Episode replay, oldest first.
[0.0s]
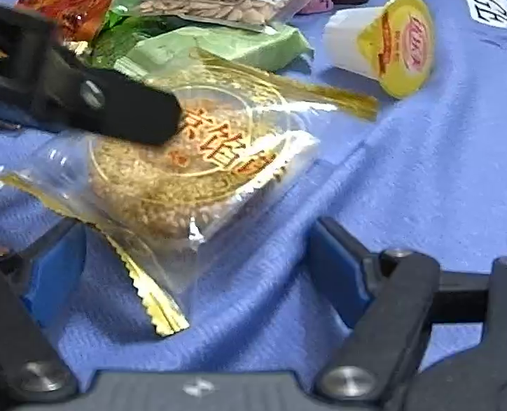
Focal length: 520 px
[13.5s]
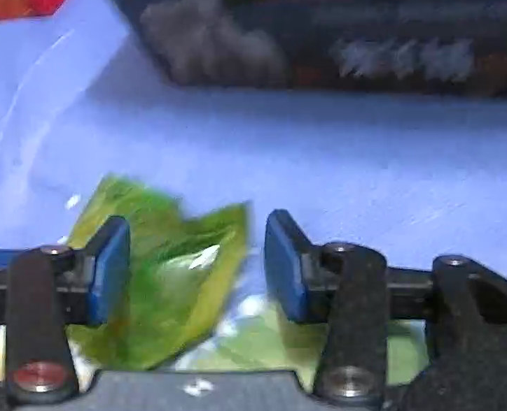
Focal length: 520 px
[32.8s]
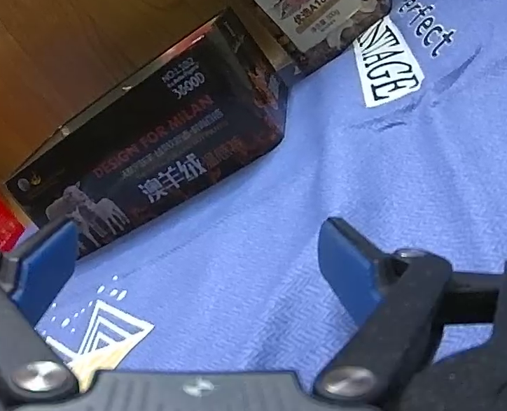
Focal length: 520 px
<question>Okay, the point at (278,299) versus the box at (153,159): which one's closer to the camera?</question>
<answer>point at (278,299)</answer>
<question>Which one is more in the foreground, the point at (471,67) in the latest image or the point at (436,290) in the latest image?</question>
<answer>point at (436,290) in the latest image</answer>
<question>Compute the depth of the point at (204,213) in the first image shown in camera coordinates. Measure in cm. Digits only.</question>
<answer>13.9</answer>
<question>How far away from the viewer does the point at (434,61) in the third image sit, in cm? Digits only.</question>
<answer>26.0</answer>
